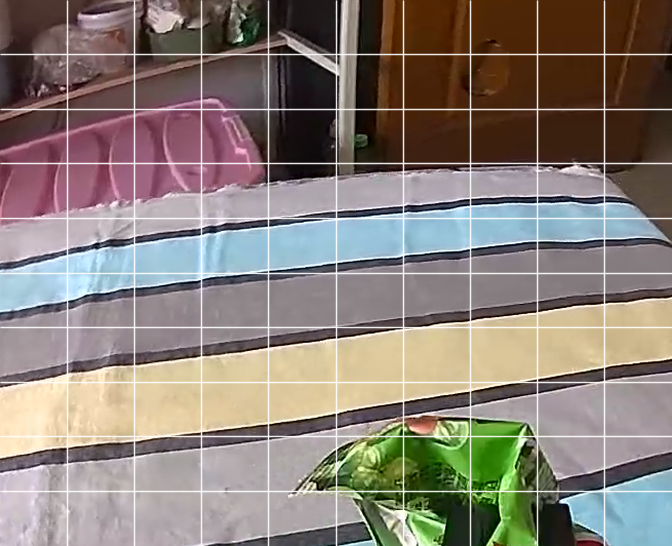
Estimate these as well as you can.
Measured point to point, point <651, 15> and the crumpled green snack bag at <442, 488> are 154.8 cm apart.
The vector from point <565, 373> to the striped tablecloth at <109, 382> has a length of 20.2 cm.
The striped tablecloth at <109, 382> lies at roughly 26.7 cm from the camera.
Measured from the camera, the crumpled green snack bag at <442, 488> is 10.9 cm away.
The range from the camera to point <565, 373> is 25.5 cm.
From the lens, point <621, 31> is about 130.2 cm away.
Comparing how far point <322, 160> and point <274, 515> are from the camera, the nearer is point <274, 515>.
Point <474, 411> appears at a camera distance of 24.2 cm.
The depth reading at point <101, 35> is 101.7 cm.
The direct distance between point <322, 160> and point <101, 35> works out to 51.8 cm.
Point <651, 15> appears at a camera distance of 130.6 cm.
